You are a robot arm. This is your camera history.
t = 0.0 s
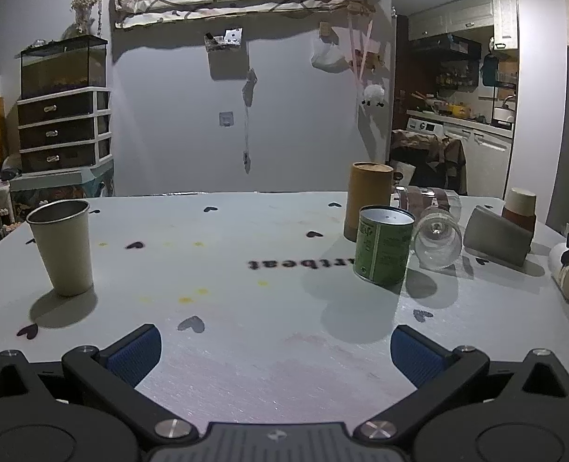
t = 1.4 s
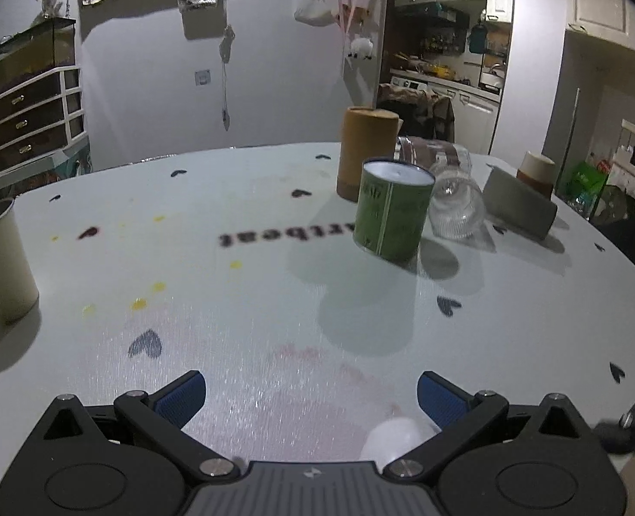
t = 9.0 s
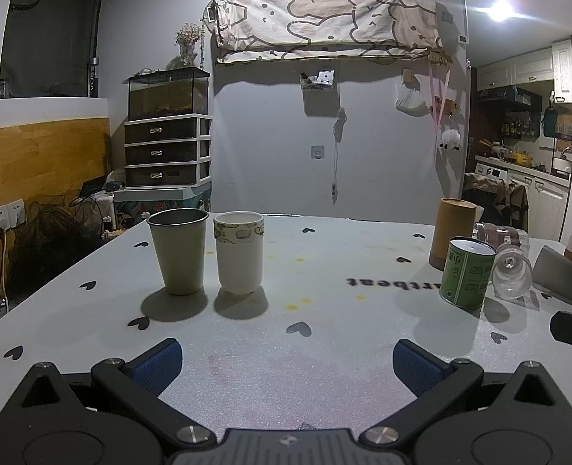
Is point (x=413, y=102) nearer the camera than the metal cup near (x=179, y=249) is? no
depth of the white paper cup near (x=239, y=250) about 0.39 m
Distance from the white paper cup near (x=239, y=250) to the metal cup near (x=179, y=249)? about 0.08 m
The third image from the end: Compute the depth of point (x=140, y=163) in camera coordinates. about 1.29 m
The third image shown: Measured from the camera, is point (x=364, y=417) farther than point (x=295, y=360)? no
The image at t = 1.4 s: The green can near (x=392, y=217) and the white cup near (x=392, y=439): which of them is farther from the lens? the green can
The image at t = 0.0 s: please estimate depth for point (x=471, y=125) about 2.25 m
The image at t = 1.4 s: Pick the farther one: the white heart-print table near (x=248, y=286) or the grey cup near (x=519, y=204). the grey cup
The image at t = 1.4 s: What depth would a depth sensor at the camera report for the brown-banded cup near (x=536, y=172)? about 0.41 m
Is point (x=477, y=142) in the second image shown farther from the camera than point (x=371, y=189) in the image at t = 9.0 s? yes
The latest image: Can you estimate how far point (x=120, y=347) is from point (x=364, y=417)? about 0.26 m
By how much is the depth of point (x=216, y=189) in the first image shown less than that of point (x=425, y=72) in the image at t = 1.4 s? 1.13 m
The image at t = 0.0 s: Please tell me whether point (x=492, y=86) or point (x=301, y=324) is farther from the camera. point (x=492, y=86)
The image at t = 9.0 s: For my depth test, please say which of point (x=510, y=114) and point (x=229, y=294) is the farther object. point (x=510, y=114)
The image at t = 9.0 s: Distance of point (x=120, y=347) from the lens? about 0.29 m
